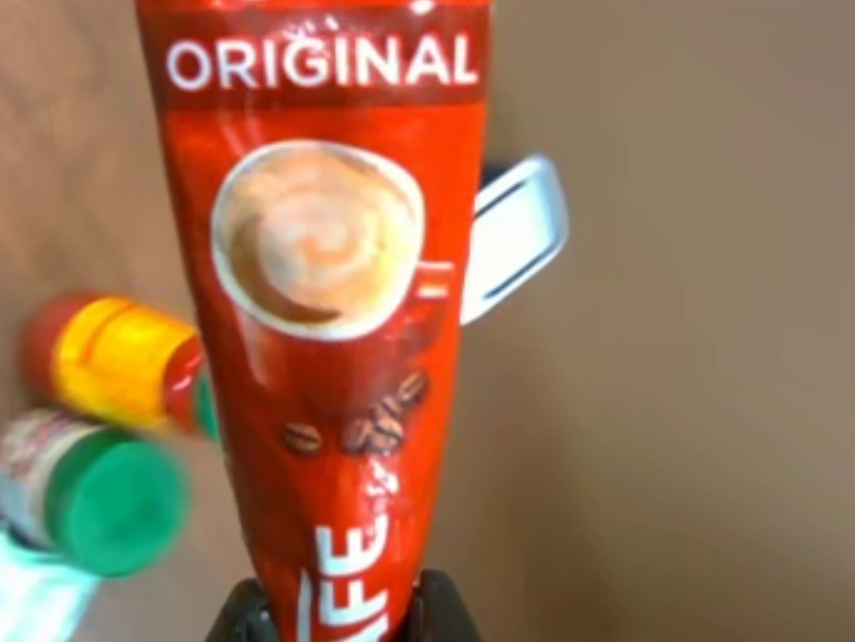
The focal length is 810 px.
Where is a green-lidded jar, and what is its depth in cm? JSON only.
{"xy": [85, 481], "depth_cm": 35.3}
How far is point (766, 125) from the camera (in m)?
0.524
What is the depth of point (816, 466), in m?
0.688
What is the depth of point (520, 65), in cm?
60.2
